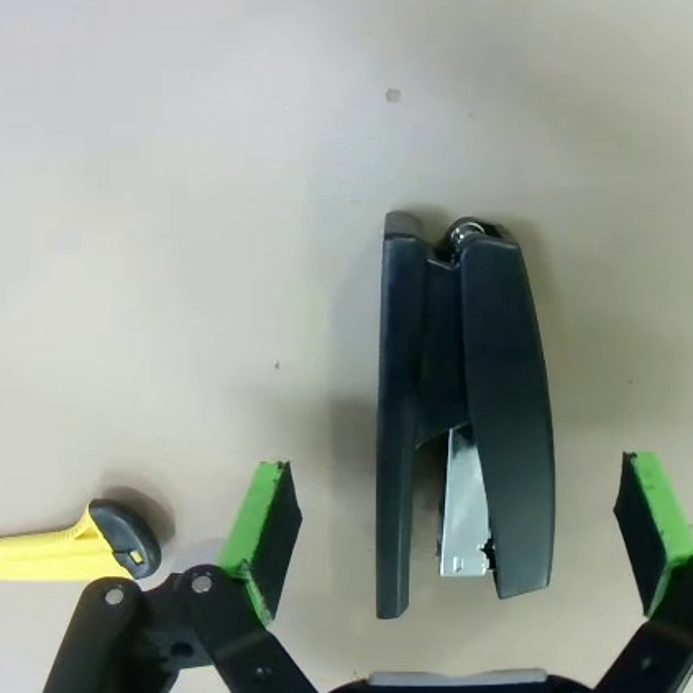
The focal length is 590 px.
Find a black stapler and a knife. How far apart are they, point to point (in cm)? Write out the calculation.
Black stapler: at (462, 408), depth: about 14.9 cm
Knife: at (56, 544), depth: about 19.8 cm
Gap across the image: about 17.6 cm
Depth gap = 19.8 - 14.9 = 4.9 cm
Distance = sqrt(gap across the image^2 + depth gap^2) = sqrt(17.6^2 + 4.9^2) = 18.3 cm
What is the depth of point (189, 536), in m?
0.203
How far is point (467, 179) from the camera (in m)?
0.155
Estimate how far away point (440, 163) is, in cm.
15.4
